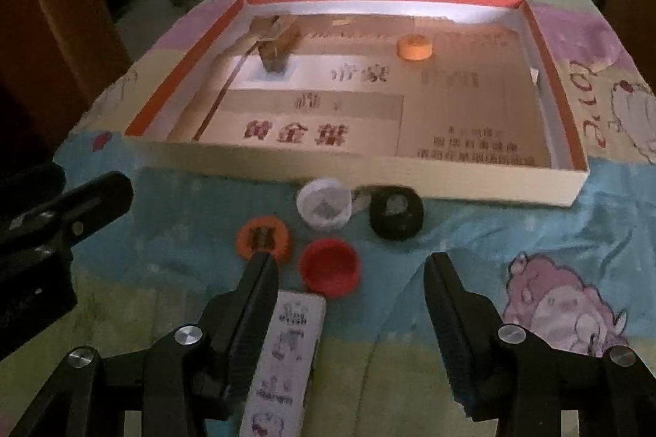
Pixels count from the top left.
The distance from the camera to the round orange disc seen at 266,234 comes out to 199 millimeters.
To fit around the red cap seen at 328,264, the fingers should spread 31 millimeters.
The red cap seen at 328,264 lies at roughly 187 millimeters from the camera.
